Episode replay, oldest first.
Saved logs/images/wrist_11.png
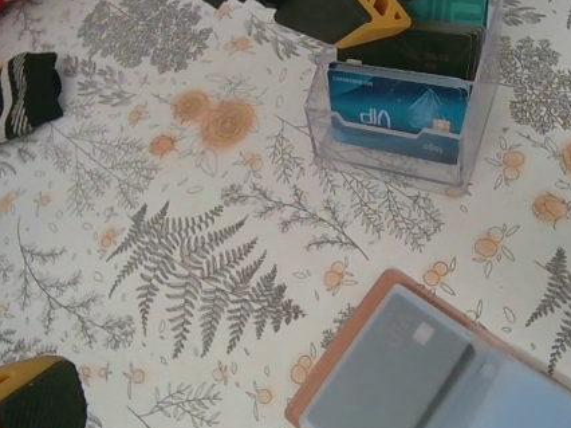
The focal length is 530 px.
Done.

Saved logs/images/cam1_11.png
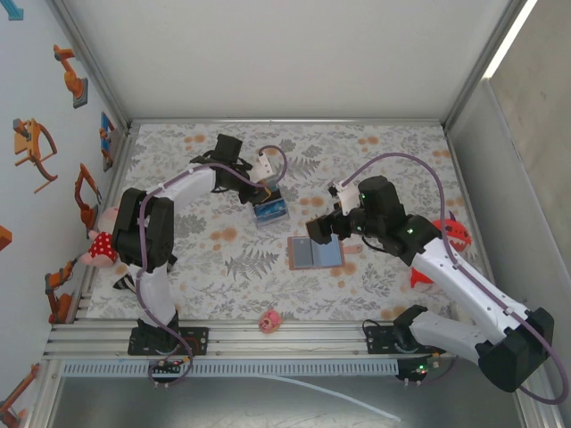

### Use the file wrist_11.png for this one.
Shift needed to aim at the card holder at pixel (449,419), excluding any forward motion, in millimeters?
right by 54; down by 154

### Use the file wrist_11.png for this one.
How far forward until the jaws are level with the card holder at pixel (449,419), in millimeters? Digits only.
122

